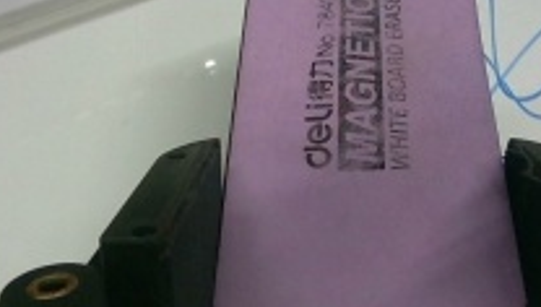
camera distance: point (133, 240) less than point (490, 193)? Answer yes or no.
Yes
does point (362, 266) sit further than 6 centimeters away from the lens
Answer yes or no.
Yes
I'm trying to figure out if point (63, 165) or point (263, 146) is closer to the camera. Which?
point (263, 146)
What's the distance to point (178, 167) from the camera position (cm)?
9.4
how about point (373, 71), is it farther than 5.8 centimeters from the camera
Answer yes or no.
Yes
